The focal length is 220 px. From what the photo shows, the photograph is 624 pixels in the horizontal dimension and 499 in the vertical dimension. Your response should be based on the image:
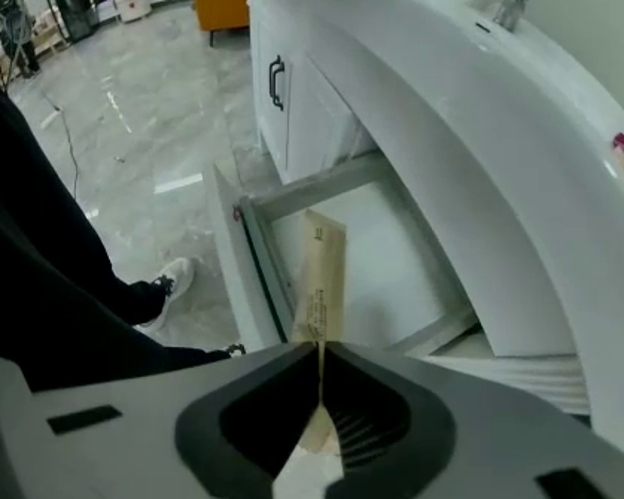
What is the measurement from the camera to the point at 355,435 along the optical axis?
0.078m

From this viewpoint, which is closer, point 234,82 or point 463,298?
point 463,298

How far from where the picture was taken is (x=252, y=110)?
1125mm

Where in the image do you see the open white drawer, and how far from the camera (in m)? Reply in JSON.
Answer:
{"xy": [374, 250], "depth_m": 0.304}

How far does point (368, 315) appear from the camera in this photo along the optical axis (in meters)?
0.287

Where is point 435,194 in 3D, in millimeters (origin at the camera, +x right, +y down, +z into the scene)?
(100, -44, 164)

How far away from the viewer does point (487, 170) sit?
9.3 centimetres

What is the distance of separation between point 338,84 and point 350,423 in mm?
326

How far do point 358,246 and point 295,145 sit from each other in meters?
0.350

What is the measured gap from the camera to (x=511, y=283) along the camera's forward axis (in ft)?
0.381

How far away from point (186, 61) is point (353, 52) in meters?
1.992

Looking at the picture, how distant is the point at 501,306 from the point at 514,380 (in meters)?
0.073

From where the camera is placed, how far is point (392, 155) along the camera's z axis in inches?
8.02

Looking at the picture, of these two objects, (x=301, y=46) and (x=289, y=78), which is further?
(x=289, y=78)

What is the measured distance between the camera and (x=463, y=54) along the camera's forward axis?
7.7 cm

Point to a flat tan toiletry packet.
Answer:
[322,279]

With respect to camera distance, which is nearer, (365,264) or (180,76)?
(365,264)

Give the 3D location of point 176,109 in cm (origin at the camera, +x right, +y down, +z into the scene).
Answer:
(-83.8, -83.4, 112.0)

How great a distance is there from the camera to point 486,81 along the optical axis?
73mm
